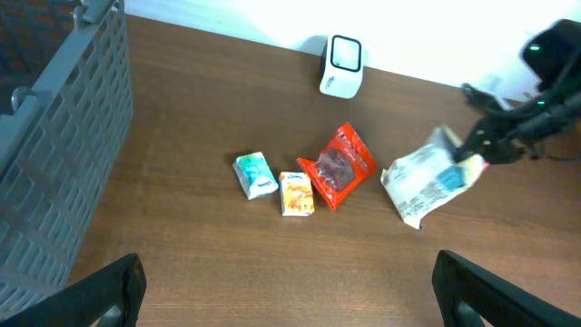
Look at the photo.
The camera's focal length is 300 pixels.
**Please provide the camera-relative position of the white barcode scanner as an (x, y, z) triple in centimetres, using the convention x right, y down, z forward.**
11.1, -23.3, 65.6

